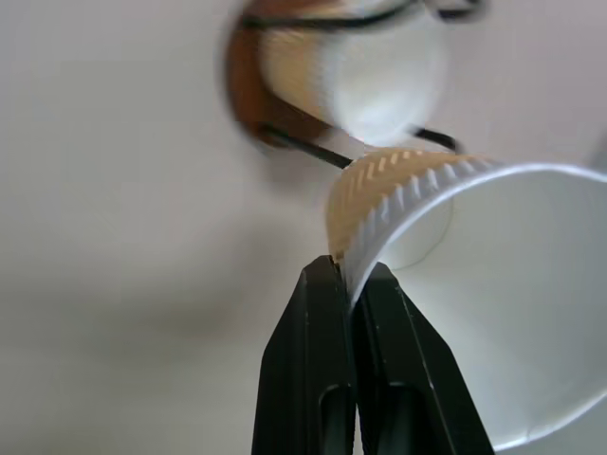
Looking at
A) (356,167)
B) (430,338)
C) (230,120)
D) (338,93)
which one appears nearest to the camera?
(430,338)

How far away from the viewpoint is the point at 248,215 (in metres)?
0.288

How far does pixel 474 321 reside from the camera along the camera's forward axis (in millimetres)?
124

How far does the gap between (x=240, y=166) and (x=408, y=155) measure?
0.596 feet

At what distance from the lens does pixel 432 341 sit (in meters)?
0.065

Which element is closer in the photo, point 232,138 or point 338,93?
point 338,93

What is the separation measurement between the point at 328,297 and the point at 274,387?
0.063ft

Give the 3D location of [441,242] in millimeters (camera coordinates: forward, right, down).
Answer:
(142, 54, 6)

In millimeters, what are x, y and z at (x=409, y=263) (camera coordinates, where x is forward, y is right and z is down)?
(150, 44, 14)

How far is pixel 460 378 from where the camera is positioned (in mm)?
61

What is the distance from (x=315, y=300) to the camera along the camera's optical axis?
70mm

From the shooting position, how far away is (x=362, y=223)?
82 mm

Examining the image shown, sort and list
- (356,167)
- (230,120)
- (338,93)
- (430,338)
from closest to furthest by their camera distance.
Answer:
(430,338)
(356,167)
(338,93)
(230,120)

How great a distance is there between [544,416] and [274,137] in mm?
217

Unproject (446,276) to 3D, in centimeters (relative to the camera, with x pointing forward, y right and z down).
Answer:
(13.8, 5.5, 1.8)

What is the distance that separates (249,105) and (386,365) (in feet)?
0.711

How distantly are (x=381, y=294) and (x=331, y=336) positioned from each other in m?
0.014

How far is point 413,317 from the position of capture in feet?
0.224

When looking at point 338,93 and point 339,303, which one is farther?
point 338,93

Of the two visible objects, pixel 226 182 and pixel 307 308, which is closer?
pixel 307 308

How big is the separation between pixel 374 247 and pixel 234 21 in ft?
0.674

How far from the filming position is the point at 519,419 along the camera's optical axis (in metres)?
0.094

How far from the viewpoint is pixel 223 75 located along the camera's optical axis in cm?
23.5
